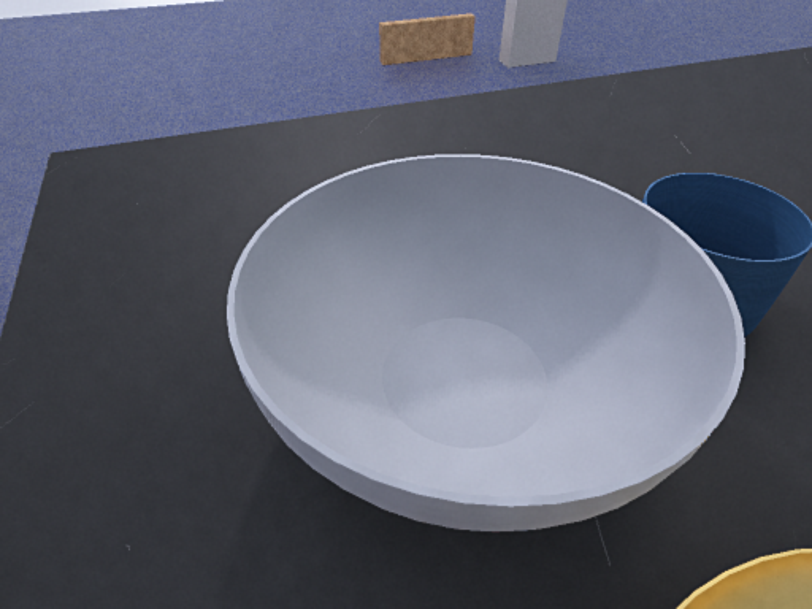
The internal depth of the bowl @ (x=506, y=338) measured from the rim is 0.075 m.
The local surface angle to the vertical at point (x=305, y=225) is 10°.
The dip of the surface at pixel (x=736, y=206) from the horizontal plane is 90°.
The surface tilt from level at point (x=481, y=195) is 71°.
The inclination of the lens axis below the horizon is 43°.
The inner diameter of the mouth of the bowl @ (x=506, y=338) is 0.216 m.
